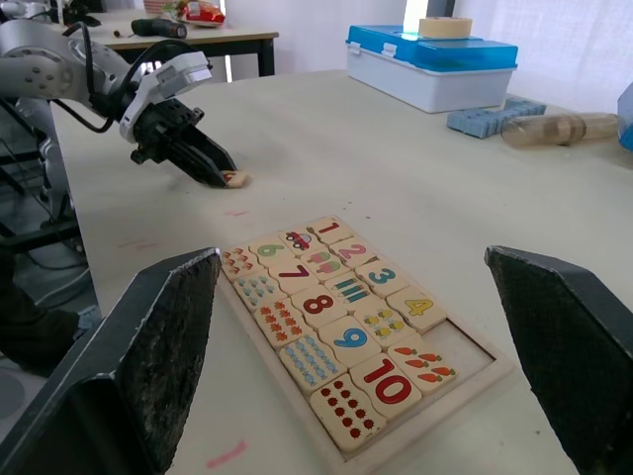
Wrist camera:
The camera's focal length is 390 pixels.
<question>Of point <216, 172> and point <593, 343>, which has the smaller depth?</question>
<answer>point <593, 343></answer>
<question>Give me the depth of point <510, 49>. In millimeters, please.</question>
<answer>623 mm</answer>
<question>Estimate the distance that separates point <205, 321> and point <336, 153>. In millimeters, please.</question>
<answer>422 mm</answer>
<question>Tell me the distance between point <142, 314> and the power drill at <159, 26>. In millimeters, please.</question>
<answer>1497 mm</answer>
